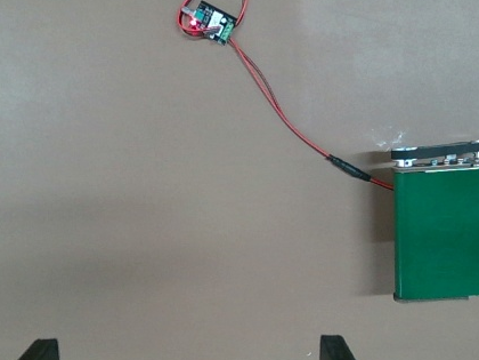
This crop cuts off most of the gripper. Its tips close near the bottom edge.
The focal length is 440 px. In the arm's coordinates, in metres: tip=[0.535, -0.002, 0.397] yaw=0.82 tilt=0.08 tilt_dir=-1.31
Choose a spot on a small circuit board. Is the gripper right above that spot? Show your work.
Small circuit board: pixel (218, 23)
Going straight down, the gripper lands at: (226, 177)
Gap right in the image ≈ -0.006 m
Gap up in the image ≈ 0.188 m
Image right, in the arm's axes = (cos(yaw), sin(yaw)) = (cos(0.82), sin(0.82)) = (0.682, 0.731)
Image up, in the arm's axes = (-sin(yaw), cos(yaw)) = (-0.731, 0.682)
Move = gap right · image right + gap up · image up = -0.006 · (0.682, 0.731) + 0.188 · (-0.731, 0.682) = (-0.142, 0.124) m
Target = tip + move = (0.535, -0.002) + (-0.142, 0.124) = (0.393, 0.122) m
Distance to move = √((-0.142)² + 0.124²) = 0.189 m
Lined up (within 0.02 m)? 0.189 ≥ 0.02, so no
